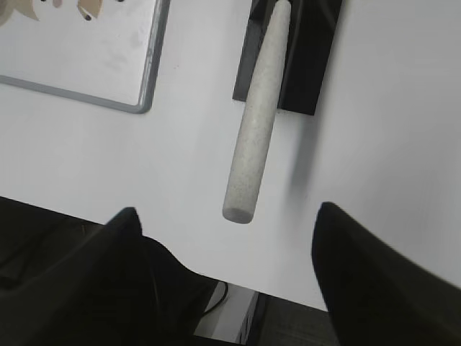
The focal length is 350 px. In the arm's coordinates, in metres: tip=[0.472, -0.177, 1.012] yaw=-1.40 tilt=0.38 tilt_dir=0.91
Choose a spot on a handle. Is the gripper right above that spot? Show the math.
Handle: at (253, 140)
Where the gripper would land: (265, 182)
Offset right in the picture ≈ -0.006 m
Offset up in the picture ≈ 0.024 m
Picture right, in the arm's axes = (cos(yaw), sin(yaw)) = (cos(-1.40), sin(-1.40)) = (0.170, -0.985)
Picture up, in the arm's axes = (-sin(yaw), cos(yaw)) = (0.985, 0.170)
Move = offset right × picture right + offset up × picture up = -0.006 × (0.170, -0.985) + 0.024 × (0.985, 0.170) = (0.023, 0.010) m
Target = tip + move = (0.472, -0.177) + (0.023, 0.010) = (0.495, -0.167) m
Distance to move = √(0.023² + 0.010²) = 0.025 m
Lined up (within 0.02 m)? 0.025 ≥ 0.02, so no
